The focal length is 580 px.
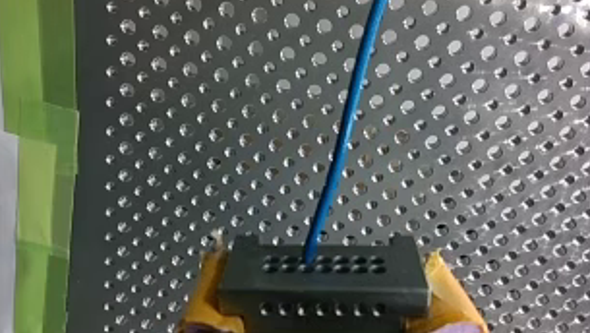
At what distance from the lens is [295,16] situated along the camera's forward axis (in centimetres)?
35.6

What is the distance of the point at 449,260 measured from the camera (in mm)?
402

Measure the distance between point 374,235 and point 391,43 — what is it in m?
0.130

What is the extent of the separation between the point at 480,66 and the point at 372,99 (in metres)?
0.068

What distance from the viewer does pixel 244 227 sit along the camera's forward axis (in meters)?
0.410

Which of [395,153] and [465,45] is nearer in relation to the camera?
[465,45]

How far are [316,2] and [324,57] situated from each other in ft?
0.106

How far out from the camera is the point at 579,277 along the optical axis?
39.7 cm

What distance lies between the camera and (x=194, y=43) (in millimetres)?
370

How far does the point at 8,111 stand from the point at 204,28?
0.147 meters

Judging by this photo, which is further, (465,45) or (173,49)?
(173,49)

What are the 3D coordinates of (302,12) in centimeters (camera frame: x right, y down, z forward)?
(0.5, -9.2, 35.5)

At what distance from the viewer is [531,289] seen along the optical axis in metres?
0.402

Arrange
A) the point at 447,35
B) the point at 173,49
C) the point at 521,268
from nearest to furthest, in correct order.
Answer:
the point at 447,35, the point at 173,49, the point at 521,268

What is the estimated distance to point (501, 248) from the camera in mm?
393

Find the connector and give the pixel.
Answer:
[325, 281]

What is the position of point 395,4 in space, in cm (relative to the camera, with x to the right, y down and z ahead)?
(6.0, -9.6, 34.8)

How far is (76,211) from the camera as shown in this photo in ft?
1.378
